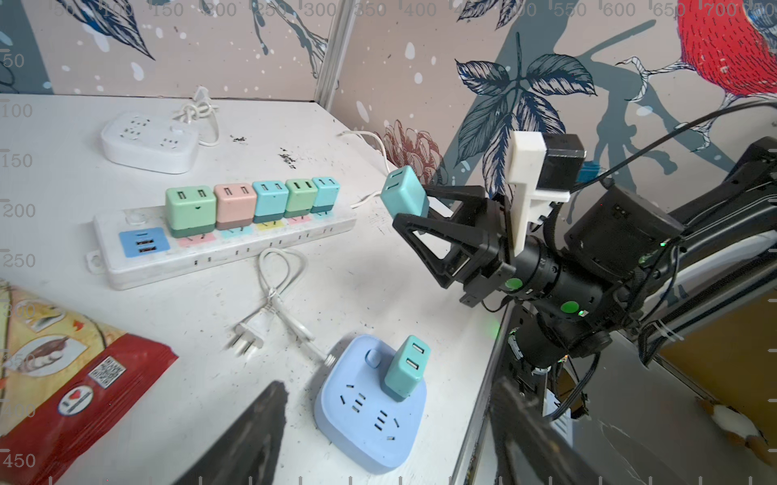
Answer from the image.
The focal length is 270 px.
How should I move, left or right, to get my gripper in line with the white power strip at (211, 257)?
left
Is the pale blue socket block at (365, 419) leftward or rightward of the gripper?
left
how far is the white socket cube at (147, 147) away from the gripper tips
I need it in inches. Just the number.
17.6
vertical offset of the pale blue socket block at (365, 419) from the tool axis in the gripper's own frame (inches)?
6.4 down
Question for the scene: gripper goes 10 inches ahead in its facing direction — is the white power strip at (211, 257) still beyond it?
no
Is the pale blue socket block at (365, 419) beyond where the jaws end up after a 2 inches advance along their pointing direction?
yes
